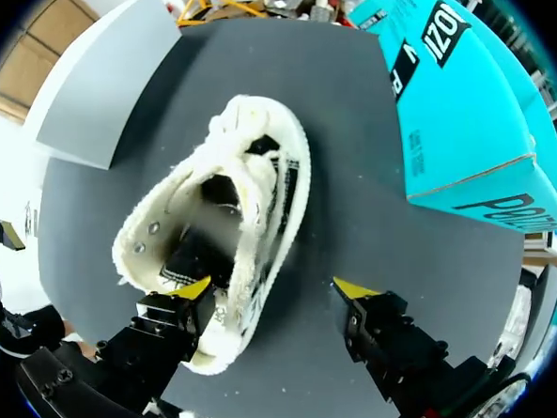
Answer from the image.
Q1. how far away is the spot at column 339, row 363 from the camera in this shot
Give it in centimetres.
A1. 16.6

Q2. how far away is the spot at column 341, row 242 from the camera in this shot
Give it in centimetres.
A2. 18.2

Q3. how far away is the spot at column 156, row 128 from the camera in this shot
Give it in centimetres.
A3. 21.5

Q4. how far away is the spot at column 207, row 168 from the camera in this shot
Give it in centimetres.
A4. 11.2

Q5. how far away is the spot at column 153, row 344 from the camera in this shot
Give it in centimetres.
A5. 4.7

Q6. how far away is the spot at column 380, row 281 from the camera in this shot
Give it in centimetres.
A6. 17.4

